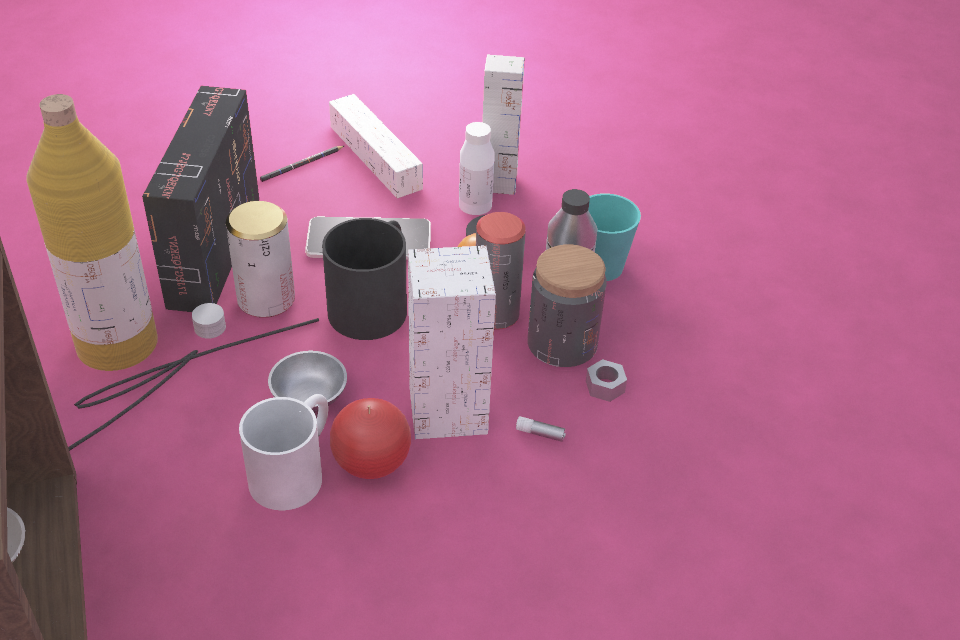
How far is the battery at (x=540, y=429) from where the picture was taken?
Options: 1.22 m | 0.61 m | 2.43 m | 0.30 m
1.22 m

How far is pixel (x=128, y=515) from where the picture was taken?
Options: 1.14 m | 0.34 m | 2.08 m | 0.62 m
1.14 m

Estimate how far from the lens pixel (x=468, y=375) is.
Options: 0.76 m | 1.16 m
1.16 m

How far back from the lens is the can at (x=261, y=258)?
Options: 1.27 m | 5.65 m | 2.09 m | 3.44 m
1.27 m

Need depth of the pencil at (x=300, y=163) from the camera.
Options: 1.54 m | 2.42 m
1.54 m

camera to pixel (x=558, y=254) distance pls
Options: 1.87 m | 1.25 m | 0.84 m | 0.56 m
1.25 m

